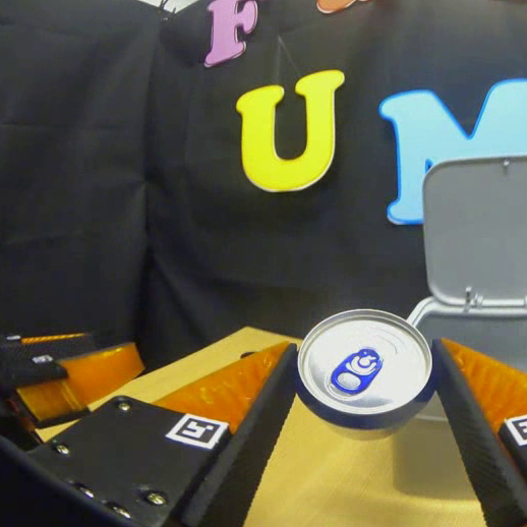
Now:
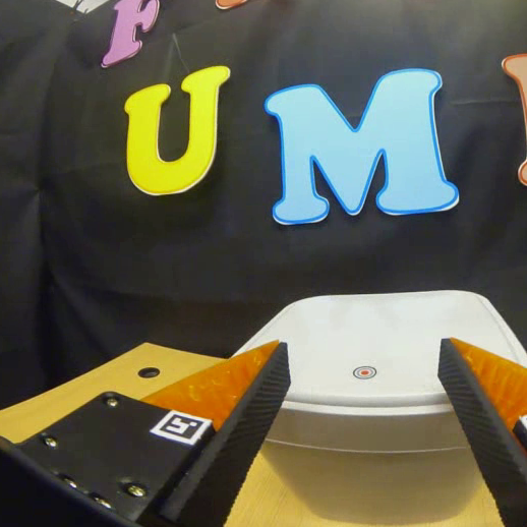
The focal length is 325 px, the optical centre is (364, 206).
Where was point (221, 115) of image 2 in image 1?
[338, 118]
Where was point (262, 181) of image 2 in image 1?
[377, 182]
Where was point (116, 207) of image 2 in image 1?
[226, 199]
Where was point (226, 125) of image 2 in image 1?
[342, 128]
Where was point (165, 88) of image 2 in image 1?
[278, 89]
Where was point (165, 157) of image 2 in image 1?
[282, 155]
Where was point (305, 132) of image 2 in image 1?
[421, 137]
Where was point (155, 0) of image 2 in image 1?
[251, 2]
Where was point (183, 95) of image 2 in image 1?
[298, 97]
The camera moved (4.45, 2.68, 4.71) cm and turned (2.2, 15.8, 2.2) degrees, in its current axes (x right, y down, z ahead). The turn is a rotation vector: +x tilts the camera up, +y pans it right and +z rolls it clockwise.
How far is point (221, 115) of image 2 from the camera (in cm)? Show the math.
In image 1: (338, 118)
Lens distortion: too large to triangulate
Depth ≈ 60.2 cm
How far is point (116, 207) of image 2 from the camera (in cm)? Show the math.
In image 1: (226, 199)
Lens distortion: too large to triangulate
Depth ≈ 62.7 cm
